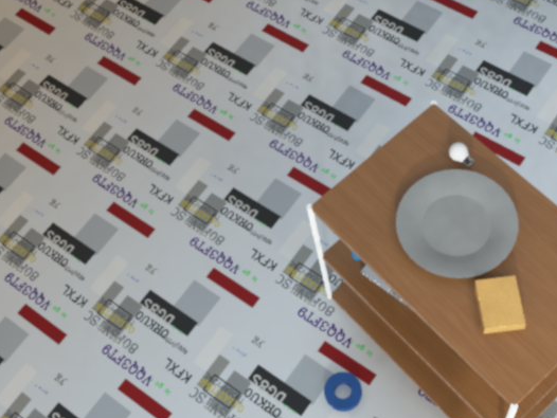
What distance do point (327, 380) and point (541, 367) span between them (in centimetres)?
51.8

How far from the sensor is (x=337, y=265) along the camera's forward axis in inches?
62.58

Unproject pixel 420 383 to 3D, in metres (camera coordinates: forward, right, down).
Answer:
(1.672, 0.265, 0.325)

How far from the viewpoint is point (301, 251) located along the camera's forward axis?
1.839 m

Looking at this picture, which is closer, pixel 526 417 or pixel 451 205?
pixel 451 205

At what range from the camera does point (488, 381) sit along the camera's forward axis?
4.167 ft

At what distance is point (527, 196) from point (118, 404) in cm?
87.8

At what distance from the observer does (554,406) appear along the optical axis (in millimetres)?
1633

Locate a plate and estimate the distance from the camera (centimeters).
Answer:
[456, 223], 137.9 centimeters

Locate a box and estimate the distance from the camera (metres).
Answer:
[499, 304], 1.295 metres

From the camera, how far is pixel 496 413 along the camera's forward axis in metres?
1.439

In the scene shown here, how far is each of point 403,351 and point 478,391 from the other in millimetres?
261

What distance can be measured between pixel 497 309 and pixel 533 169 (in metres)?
0.640

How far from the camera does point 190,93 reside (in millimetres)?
2051

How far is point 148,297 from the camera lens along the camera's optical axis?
183.7cm

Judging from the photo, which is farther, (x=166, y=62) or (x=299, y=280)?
(x=166, y=62)

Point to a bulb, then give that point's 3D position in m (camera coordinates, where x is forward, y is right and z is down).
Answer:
(461, 153), at (1.408, 0.288, -0.087)

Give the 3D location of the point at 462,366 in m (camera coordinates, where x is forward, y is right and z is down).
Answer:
(1.479, 0.303, 0.260)

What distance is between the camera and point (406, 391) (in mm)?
1682
